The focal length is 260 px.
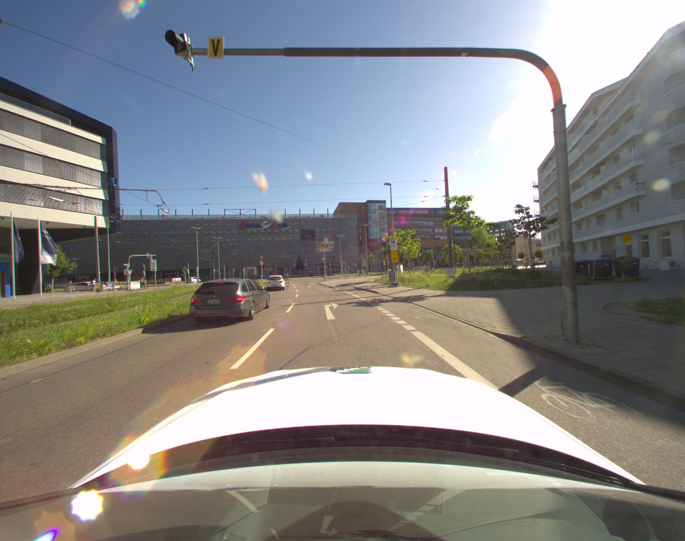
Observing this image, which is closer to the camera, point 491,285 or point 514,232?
point 491,285

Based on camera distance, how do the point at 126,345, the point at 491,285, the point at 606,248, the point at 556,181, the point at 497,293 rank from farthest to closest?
the point at 606,248 → the point at 491,285 → the point at 497,293 → the point at 126,345 → the point at 556,181

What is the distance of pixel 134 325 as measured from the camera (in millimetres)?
7472

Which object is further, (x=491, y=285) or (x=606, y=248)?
(x=606, y=248)

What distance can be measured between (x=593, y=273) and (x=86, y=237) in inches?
2081

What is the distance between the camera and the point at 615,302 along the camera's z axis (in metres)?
7.54

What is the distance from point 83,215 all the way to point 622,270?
52.1 meters

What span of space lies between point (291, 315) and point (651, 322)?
913cm

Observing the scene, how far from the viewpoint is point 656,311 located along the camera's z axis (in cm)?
626

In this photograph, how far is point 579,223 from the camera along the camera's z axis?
38.1 metres

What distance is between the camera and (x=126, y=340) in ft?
20.0

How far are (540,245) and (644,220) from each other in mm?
35761

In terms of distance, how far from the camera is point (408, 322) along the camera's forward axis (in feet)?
23.9

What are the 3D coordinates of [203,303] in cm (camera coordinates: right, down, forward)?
(-414, 99, 736)

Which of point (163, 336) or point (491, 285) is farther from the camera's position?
point (491, 285)

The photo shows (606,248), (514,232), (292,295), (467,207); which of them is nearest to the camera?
(467,207)

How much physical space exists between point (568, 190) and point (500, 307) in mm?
4751

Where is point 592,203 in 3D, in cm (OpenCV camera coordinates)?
(3042, -807, 3173)

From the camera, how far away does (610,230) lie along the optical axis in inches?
1153

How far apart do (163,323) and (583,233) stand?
1928 inches

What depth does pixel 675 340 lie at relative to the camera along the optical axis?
13.8ft

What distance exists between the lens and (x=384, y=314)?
888 cm

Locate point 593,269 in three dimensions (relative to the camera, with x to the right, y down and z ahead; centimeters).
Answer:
(1518, 4, 1583)
